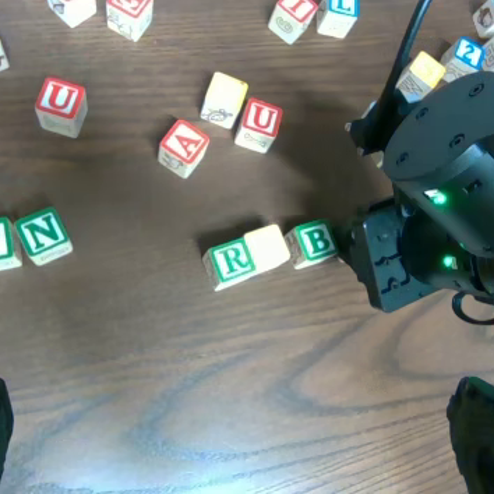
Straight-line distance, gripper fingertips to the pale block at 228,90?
32.4 centimeters
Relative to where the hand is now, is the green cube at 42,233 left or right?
left
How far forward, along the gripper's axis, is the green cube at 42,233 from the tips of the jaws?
21.6 centimeters
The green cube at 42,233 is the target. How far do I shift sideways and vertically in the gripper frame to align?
12.8 centimeters left / 6.1 centimeters down
